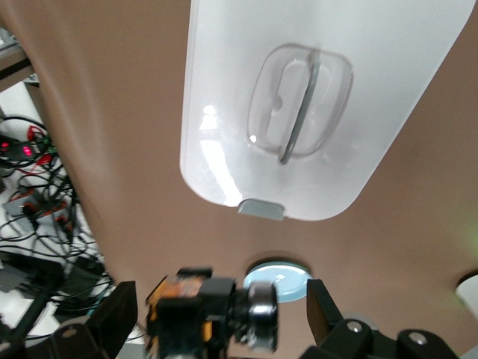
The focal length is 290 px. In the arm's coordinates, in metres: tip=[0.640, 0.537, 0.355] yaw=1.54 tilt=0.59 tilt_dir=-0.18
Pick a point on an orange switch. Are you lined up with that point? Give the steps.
Orange switch: at (216, 314)
Spot straight below the gripper: (246, 117)
Error right in the image ~ -0.007 m
Error up in the image ~ -0.055 m
Image right, in the arm's axes = (cos(yaw), sin(yaw)) = (cos(1.54), sin(1.54)) = (0.031, 1.000)
Image up, in the arm's axes = (-sin(yaw), cos(yaw)) = (-1.000, 0.031)
Move = error right * image right + error up * image up = -0.007 * (0.031, 1.000) + (-0.055) * (-1.000, 0.031) = (0.055, -0.009) m
New position = tip + move = (0.640, 0.537) + (0.055, -0.009) = (0.695, 0.528) m
Length of the move = sqrt(0.055**2 + (-0.009)**2) = 0.056 m
Lined up (within 0.02 m)? 0.056 >= 0.02, so no
